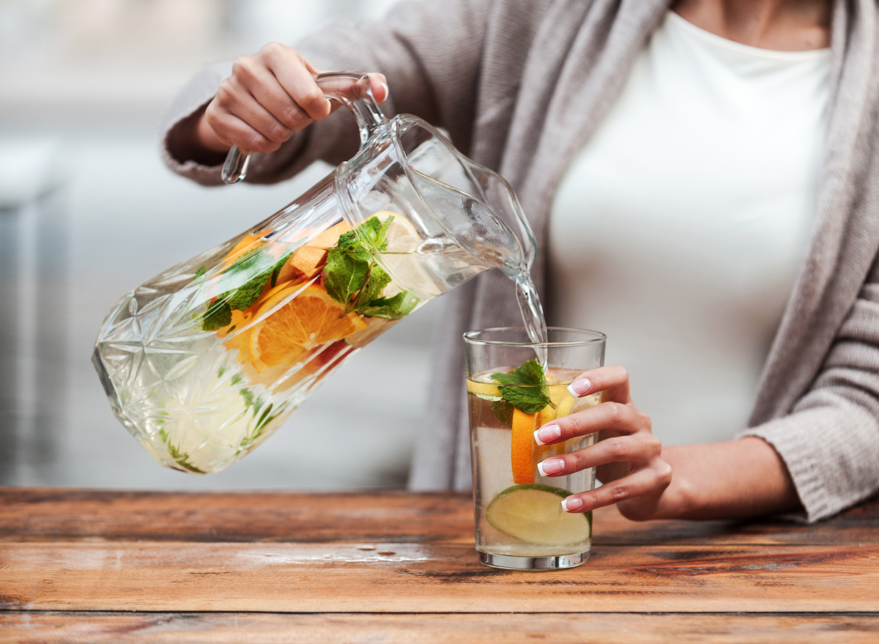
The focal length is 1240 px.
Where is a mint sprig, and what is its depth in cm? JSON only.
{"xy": [364, 274], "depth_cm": 67.7}
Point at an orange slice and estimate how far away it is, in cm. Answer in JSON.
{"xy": [298, 327], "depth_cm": 69.2}
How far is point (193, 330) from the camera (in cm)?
70.2
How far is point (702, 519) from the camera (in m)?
0.808
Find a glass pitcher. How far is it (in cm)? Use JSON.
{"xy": [303, 290], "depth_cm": 68.4}
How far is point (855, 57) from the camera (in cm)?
93.9
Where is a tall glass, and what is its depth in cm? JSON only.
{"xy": [515, 450], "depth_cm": 67.5}
